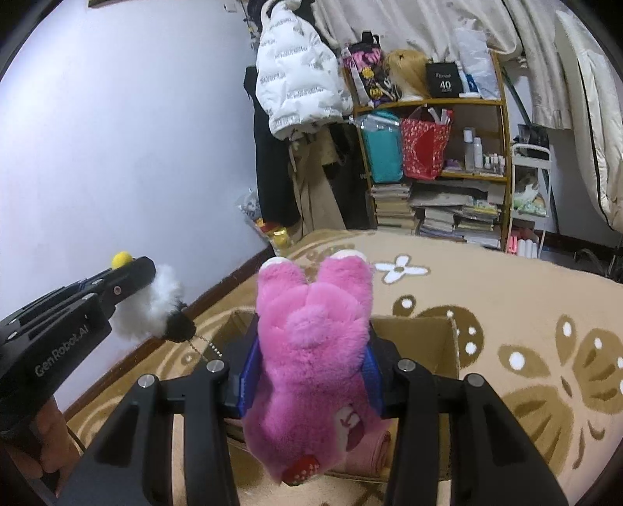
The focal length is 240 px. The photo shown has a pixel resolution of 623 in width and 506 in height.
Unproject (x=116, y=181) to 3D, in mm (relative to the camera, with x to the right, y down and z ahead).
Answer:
(-852, -337, 754)

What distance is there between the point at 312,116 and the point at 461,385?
879mm

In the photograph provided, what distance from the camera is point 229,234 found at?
4.119ft

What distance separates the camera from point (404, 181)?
1.015 metres

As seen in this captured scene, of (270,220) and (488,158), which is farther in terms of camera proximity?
(270,220)

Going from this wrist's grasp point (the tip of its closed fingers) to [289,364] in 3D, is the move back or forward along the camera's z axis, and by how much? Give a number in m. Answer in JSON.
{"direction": "back", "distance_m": 0.046}

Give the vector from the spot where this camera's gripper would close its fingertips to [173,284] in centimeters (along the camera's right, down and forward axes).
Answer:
(-9.1, -2.0, 0.9)

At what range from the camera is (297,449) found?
0.228ft

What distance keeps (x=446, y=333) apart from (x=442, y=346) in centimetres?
2.4

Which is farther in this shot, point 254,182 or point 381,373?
point 254,182

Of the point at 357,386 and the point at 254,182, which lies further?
the point at 254,182

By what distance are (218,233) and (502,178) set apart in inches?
54.51

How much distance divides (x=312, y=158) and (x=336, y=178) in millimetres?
164

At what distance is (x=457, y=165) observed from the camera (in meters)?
0.898

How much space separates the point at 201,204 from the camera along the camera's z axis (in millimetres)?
1097

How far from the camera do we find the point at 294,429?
72 millimetres

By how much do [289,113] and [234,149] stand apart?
52.2cm

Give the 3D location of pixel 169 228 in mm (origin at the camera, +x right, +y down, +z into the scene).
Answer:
(-678, -145, 1002)

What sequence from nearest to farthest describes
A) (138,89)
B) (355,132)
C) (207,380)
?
1. (207,380)
2. (138,89)
3. (355,132)

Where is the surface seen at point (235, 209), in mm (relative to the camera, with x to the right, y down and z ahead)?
(-408, -267, 1240)

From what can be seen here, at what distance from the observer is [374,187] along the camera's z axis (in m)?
1.084

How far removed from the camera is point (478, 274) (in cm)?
36.0

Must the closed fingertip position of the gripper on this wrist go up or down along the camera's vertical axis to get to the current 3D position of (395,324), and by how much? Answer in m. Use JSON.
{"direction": "down", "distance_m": 0.025}

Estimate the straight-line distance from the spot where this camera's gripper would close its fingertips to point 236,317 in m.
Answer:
0.175

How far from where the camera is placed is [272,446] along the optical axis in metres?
0.071

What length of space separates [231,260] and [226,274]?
0.084m

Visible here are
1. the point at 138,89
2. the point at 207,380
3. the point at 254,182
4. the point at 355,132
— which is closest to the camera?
the point at 207,380
